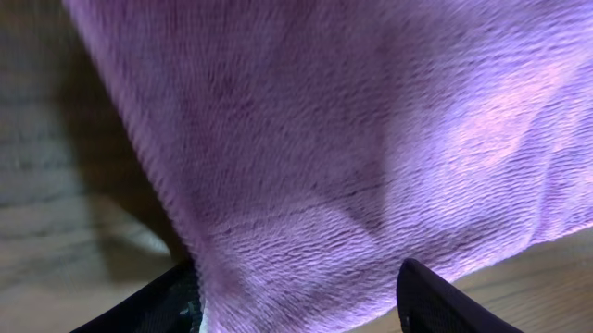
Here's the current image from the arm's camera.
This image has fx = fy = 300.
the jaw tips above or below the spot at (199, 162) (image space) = below
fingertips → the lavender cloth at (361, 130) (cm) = 4.9
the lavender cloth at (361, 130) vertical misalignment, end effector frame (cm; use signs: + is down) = -4.1
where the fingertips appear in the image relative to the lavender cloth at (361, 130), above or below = below
